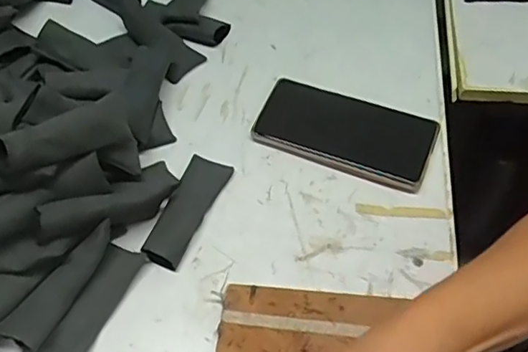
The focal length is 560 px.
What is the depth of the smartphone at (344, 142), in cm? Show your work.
Edges: (263, 107), (428, 158)
True size parallel to the image plane ≈ 16.1 cm
Size in pixels = √((428 - 263)² + (158 - 107)²) = 173 px
Distance from the camera = focal length × true size / size in pixels = 560 × 16.1 / 173 = 52.1 cm
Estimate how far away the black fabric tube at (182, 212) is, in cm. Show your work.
Edges: (215, 162), (157, 264)
True size parallel to the image plane ≈ 10.1 cm
Size in pixels = √((215 - 157)² + (264 - 162)²) = 117 px
Distance from the camera = focal length × true size / size in pixels = 560 × 10.1 / 117 = 48.3 cm
